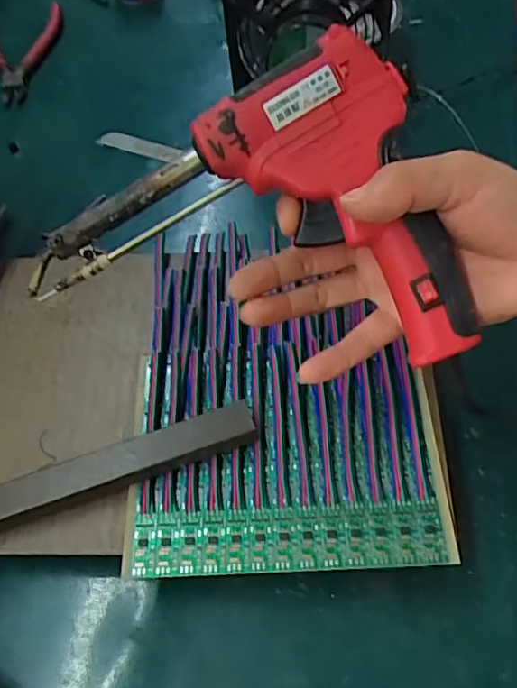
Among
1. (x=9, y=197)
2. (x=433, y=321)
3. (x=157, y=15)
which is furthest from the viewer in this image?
(x=157, y=15)

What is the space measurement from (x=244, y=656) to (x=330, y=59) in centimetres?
28.5

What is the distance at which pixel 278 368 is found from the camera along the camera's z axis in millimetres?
346

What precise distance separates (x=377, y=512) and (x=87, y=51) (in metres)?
0.53

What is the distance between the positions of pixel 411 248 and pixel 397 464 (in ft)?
0.39

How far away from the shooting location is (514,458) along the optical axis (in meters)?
0.34

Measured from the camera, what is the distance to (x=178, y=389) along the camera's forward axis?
0.34 m

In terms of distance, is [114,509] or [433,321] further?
[114,509]

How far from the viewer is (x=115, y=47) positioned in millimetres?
608

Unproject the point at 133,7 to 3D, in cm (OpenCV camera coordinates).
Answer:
(-13.2, -35.5, 63.6)

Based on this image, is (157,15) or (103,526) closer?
(103,526)

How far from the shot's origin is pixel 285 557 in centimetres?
28.9

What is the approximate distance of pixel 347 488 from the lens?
0.31 m

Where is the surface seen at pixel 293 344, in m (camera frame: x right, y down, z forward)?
(0.021, 0.001, 0.348)

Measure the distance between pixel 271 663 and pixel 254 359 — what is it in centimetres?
16.4

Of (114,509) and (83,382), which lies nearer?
(114,509)

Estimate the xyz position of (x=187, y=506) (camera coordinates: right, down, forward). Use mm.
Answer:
(-38, 86, 308)

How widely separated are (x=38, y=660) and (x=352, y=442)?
0.20 m

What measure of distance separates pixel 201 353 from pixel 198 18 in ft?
1.45

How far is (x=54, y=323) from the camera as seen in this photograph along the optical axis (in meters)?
0.38

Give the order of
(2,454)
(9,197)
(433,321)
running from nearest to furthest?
(433,321)
(2,454)
(9,197)

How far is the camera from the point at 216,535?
0.30 m

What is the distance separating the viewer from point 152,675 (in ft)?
0.96
